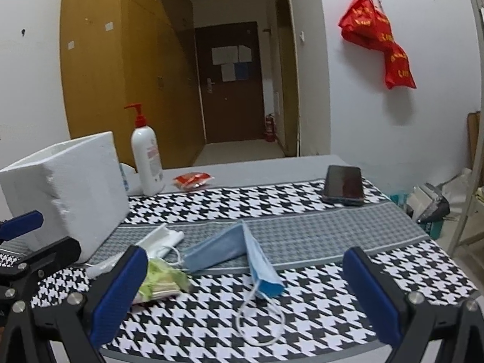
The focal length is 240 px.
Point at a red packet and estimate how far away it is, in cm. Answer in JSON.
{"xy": [193, 180], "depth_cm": 48.8}
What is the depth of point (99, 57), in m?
1.228
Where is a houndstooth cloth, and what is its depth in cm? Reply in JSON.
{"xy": [321, 322], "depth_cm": 18.5}
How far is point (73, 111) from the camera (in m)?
1.367
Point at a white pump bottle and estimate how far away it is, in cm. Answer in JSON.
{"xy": [146, 160], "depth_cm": 45.6}
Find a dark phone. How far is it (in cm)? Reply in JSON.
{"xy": [344, 185], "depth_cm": 42.0}
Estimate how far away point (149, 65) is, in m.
1.694
